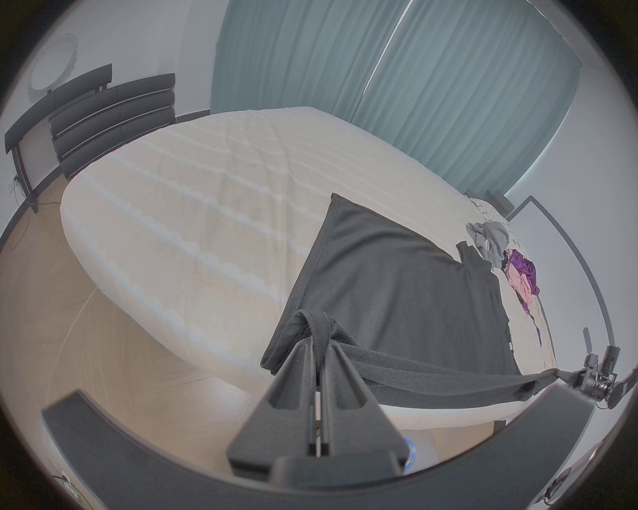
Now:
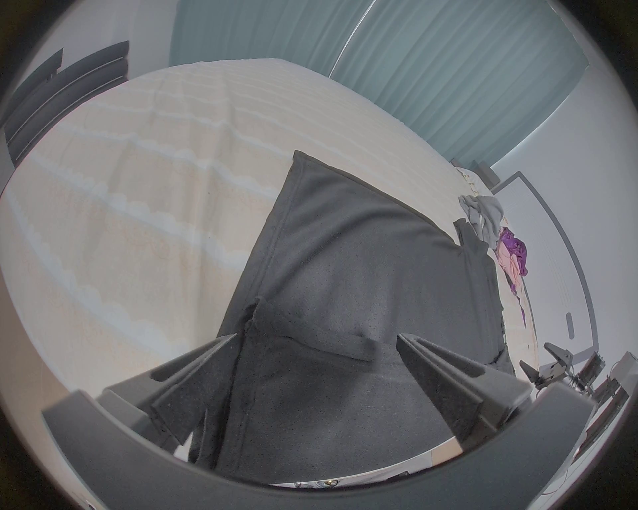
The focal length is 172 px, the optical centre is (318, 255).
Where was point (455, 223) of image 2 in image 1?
[457, 245]
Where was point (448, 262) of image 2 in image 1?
[445, 271]
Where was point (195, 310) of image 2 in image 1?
[282, 272]
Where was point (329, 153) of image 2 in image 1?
[354, 194]
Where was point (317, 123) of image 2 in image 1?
[345, 171]
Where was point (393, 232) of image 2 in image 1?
[397, 246]
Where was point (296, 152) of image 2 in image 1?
[333, 194]
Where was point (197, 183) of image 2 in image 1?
[277, 208]
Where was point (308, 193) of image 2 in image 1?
[342, 220]
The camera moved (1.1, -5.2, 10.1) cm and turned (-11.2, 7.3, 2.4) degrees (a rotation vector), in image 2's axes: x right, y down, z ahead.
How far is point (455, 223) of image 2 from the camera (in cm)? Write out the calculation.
Same point in image 1: (457, 245)
Lens distortion: too large to triangulate
Depth by eye ≈ 35.1 cm
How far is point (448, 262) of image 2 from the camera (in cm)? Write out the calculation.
Same point in image 1: (445, 271)
Lens distortion: too large to triangulate
Depth by eye ≈ 24.4 cm
